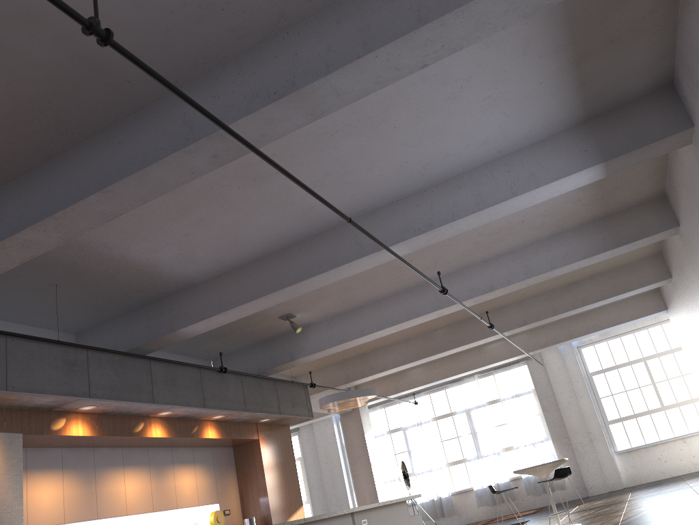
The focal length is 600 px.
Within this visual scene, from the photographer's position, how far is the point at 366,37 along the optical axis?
3.85 m

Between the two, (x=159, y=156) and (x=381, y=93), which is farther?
(x=381, y=93)

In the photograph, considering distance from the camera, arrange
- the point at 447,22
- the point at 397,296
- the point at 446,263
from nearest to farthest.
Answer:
1. the point at 447,22
2. the point at 446,263
3. the point at 397,296

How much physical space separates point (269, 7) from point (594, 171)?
12.1 ft

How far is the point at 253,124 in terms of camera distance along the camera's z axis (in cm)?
419

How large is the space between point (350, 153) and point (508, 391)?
41.7 ft

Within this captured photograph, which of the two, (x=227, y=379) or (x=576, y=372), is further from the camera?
(x=576, y=372)

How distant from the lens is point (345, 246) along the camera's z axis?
272 inches

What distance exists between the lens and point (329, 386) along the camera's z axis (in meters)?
13.0

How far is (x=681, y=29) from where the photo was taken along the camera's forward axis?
5003mm

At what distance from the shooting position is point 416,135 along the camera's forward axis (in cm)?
568

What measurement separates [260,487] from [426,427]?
27.1 feet

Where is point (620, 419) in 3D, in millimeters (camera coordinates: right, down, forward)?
(6456, 3779, 15925)

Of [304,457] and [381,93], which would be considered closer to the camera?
[381,93]

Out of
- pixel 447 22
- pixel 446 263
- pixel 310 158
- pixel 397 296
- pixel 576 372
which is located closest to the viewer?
pixel 447 22

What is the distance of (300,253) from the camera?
7143 mm

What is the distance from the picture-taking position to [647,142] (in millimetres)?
5843

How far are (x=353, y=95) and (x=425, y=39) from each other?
630mm

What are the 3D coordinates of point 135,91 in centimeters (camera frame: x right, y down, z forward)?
(-173, -132, 435)

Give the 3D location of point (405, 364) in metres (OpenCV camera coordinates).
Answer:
(0.62, 1.83, 12.45)

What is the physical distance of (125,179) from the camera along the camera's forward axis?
4.44 metres

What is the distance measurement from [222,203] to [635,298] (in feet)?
35.2

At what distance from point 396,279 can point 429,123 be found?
3898 mm
